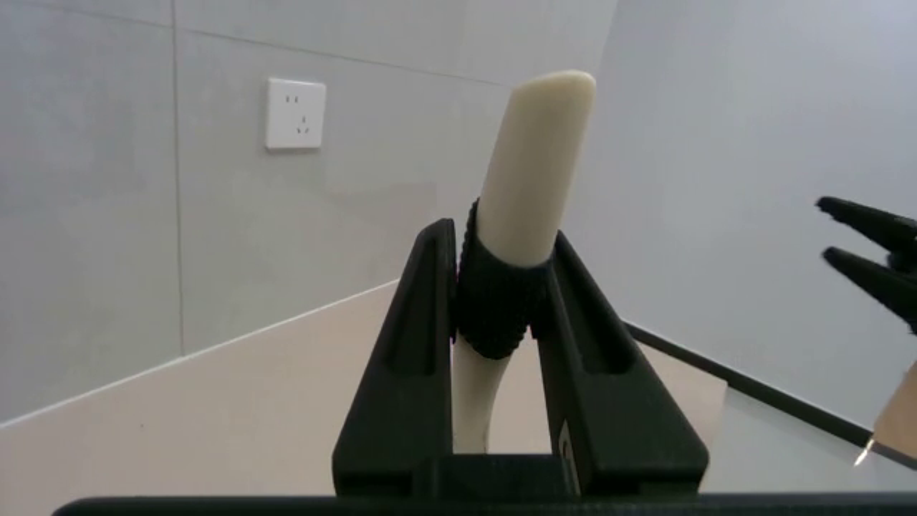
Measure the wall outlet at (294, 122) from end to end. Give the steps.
Real size ≈ 8.5 cm
Opposite edges: (293, 148), (297, 82)
Apparent size = √((297 − 293)² + (148 − 82)²) = 66 px
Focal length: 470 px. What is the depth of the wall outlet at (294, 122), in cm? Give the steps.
Distance = focal length × real size ÷ apparent size = 470 × 8.5 ÷ 66 = 60.5 cm
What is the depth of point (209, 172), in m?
0.55
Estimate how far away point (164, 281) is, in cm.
54.5
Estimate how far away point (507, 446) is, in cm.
60.7
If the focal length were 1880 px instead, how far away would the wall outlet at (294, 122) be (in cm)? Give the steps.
Distance = focal length × real size ÷ apparent size = 1880 × 8.5 ÷ 66 = 242.1 cm
